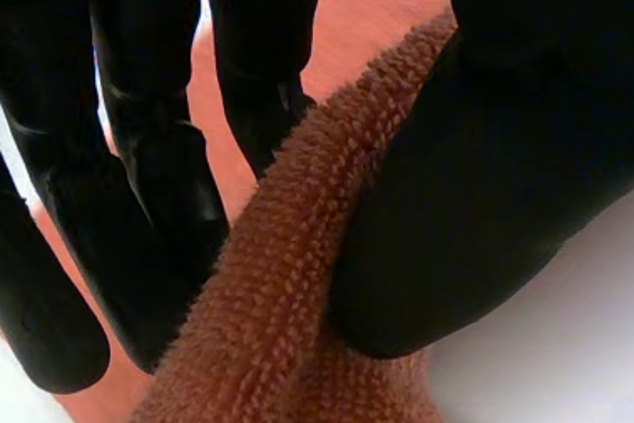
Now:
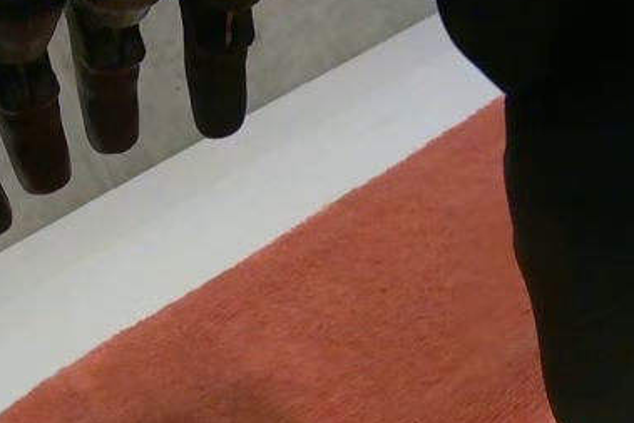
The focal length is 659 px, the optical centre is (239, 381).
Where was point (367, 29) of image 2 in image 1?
out of view
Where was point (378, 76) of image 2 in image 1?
out of view
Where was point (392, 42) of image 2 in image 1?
out of view
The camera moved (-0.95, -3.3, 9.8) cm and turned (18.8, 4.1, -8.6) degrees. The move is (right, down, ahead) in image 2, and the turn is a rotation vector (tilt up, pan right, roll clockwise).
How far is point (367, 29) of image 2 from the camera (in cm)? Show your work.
Match in image 1: out of view, so can't triangulate
Estimated depth ≈ 75.8 cm
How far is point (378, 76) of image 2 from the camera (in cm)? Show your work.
Match in image 1: out of view, so can't triangulate
Estimated depth ≈ 63.4 cm
